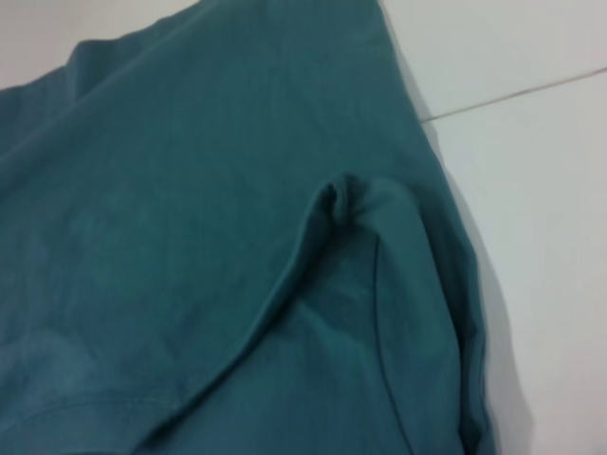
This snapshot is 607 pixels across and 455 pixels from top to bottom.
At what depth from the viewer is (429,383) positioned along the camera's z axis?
0.24 meters

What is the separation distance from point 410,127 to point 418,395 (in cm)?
15.4

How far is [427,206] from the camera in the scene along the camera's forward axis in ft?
0.94

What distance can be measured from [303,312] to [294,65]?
19.0 centimetres

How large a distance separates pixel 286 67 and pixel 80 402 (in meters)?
0.24

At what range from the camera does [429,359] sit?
0.786 feet

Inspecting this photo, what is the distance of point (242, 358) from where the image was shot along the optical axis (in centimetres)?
27.9

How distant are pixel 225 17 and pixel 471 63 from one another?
0.21 metres

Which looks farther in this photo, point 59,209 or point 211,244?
point 59,209

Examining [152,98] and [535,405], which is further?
[152,98]

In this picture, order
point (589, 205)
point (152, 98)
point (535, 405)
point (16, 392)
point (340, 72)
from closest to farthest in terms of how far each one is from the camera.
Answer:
point (535, 405) < point (589, 205) < point (16, 392) < point (340, 72) < point (152, 98)

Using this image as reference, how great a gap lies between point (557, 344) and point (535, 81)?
0.15 m

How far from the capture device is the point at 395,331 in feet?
0.83

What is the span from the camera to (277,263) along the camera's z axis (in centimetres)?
30.3

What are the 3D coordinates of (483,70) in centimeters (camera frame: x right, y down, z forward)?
(9.9, -9.1, 33.2)

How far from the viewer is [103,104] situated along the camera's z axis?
453mm

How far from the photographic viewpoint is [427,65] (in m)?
0.35

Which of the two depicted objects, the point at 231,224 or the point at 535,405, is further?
the point at 231,224

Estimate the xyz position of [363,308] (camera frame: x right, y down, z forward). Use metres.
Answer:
(0.025, 0.037, 0.268)

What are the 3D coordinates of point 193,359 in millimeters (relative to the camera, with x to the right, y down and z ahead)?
(-59, 65, 289)

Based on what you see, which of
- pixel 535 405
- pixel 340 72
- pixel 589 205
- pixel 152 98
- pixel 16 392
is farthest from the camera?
pixel 152 98

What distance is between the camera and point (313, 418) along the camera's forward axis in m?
0.25

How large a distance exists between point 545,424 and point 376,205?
0.13m
